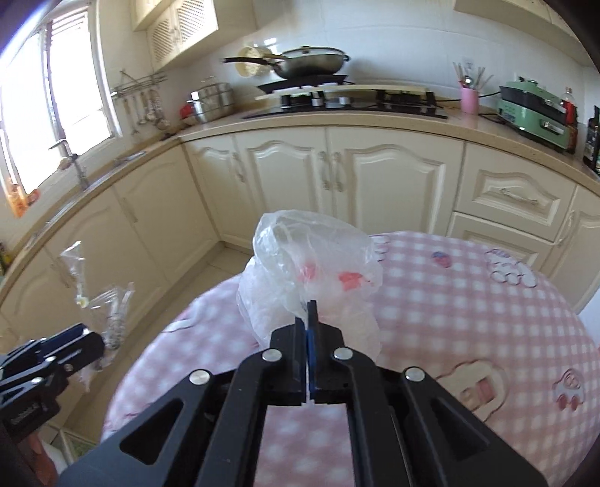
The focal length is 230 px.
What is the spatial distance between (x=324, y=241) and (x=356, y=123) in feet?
1.856

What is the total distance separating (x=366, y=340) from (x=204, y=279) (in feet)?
4.337

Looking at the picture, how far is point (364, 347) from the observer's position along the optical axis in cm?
12.0

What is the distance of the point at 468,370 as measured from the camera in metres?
0.134

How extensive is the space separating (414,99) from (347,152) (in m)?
0.382

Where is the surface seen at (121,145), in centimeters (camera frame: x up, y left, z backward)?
(70.1, 120.9, -107.0)

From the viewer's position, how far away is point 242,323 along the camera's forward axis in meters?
0.211

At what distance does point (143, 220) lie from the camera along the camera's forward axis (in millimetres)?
924

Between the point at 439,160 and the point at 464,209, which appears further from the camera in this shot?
the point at 464,209

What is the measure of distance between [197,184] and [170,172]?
194 millimetres

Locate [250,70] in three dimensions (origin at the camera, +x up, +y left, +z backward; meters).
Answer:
(1.104, 0.320, -1.076)

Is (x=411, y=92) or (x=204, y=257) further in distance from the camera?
(x=204, y=257)

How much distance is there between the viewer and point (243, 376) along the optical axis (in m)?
0.065

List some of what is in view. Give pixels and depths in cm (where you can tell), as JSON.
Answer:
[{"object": "green appliance", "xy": [536, 112]}, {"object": "thin white plastic bag", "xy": [311, 270], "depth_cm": 12.5}, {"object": "window", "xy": [56, 97]}, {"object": "pink utensil cup", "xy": [469, 99], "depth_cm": 57.6}, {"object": "beige counter", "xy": [375, 122], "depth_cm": 53.2}, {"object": "round worktop", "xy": [468, 299], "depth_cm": 18.2}]

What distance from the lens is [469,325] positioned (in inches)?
6.40

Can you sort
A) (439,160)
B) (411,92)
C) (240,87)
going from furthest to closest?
1. (240,87)
2. (411,92)
3. (439,160)

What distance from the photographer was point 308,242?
5.17 inches

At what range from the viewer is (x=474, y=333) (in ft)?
0.511
